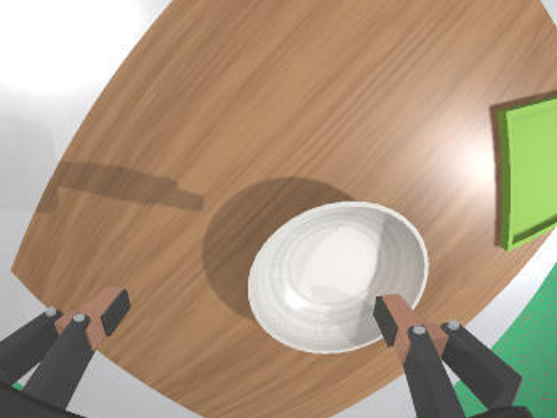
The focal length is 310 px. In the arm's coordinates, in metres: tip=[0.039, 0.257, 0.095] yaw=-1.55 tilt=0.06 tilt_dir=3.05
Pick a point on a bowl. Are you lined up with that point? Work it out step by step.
Bowl: pixel (335, 276)
Going straight down, the gripper lands at: (259, 222)
Error right in the image ≈ 0.057 m
Error up in the image ≈ -0.043 m
Image right, in the arm's axes = (cos(yaw), sin(yaw)) = (cos(-1.55), sin(-1.55)) = (0.021, -1.000)
Image up, in the arm's axes = (-sin(yaw), cos(yaw)) = (1.000, 0.021)
Move = error right · image right + error up · image up = 0.057 · (0.021, -1.000) + (-0.043) · (1.000, 0.021) = (-0.042, -0.058) m
New position = tip + move = (0.039, 0.257) + (-0.042, -0.058) = (-0.003, 0.199) m
Distance to move = √((-0.042)² + (-0.058)²) = 0.072 m
Lined up (within 0.02 m)? 0.072 ≥ 0.02, so no
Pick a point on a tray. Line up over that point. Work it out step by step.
Tray: pixel (540, 167)
Going straight down, the gripper lands at: (259, 222)
Error right in the image ≈ 0.244 m
Error up in the image ≈ 0.043 m
Image right, in the arm's axes = (cos(yaw), sin(yaw)) = (cos(-1.55), sin(-1.55)) = (0.021, -1.000)
Image up, in the arm's axes = (-sin(yaw), cos(yaw)) = (1.000, 0.021)
Move = error right · image right + error up · image up = 0.244 · (0.021, -1.000) + 0.043 · (1.000, 0.021) = (0.048, -0.243) m
New position = tip + move = (0.039, 0.257) + (0.048, -0.243) = (0.087, 0.014) m
Distance to move = √(0.048² + (-0.243)²) = 0.248 m
Already lined up (within 0.02 m)? 0.248 ≥ 0.02, so no
